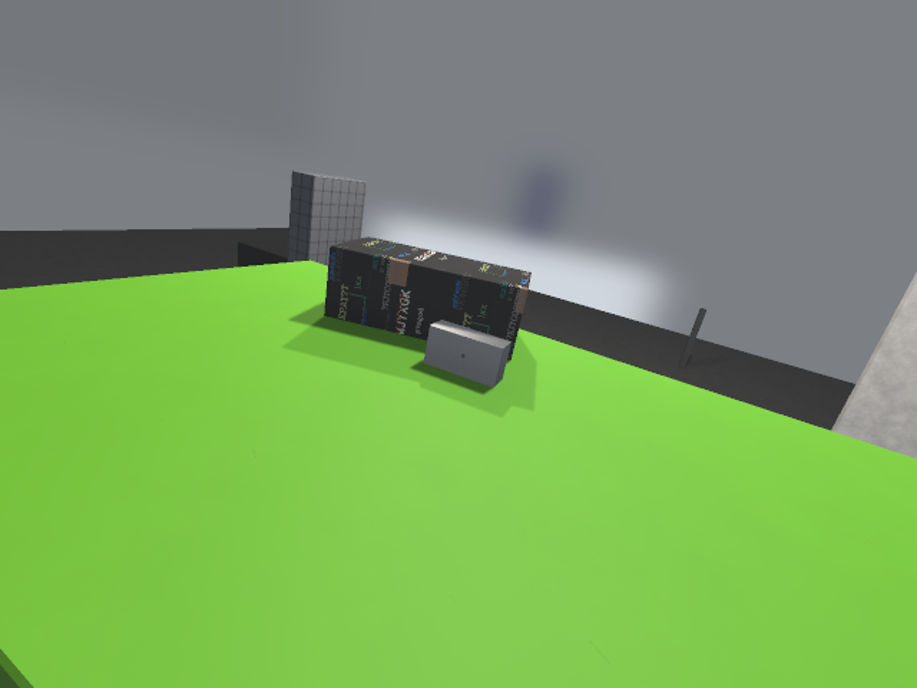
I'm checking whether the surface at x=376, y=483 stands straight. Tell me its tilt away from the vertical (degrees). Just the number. 90
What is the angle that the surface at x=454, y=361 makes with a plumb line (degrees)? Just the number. 1
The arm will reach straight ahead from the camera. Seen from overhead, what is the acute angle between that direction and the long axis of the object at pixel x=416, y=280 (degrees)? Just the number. 83
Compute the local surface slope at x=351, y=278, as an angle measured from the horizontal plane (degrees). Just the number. 90
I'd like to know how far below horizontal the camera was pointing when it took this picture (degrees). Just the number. 20
